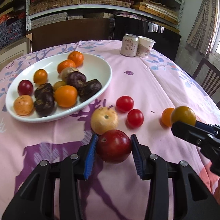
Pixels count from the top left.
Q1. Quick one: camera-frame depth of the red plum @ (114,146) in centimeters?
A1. 10.0 centimeters

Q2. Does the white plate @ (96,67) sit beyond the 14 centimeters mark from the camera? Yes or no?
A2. yes

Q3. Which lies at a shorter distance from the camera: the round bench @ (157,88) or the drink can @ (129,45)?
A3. the round bench

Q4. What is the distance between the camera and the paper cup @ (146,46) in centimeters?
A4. 33.8 centimeters

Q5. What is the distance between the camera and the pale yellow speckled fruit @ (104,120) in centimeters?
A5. 13.7 centimeters

